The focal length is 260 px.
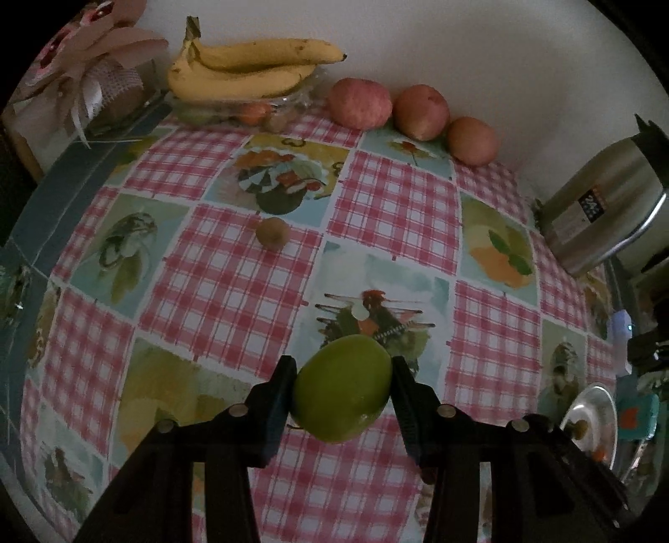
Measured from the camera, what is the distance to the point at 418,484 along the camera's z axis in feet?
0.495

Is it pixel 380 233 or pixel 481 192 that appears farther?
pixel 481 192

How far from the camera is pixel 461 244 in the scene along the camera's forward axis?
0.228 m

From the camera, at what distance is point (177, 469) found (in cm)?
4.9

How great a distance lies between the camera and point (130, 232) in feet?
0.596

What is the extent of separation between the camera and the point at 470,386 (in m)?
0.183

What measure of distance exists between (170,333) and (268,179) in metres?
0.161

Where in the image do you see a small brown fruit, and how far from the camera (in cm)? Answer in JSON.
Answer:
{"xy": [273, 233], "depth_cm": 18.2}

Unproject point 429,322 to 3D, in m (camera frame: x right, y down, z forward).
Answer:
(0.073, 0.023, 0.197)

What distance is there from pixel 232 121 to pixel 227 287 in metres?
0.220

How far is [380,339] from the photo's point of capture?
0.187 m

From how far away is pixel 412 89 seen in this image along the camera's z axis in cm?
23.5

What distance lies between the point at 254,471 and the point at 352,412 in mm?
114

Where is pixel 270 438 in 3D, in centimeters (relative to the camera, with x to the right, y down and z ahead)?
(-2.1, 4.4, 6.8)

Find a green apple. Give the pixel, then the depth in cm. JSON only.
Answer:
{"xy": [342, 386], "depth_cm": 8.8}

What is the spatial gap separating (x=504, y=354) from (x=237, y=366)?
0.226m

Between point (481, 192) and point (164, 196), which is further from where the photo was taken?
point (481, 192)

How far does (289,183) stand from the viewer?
0.727ft

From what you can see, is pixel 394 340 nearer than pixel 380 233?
Yes
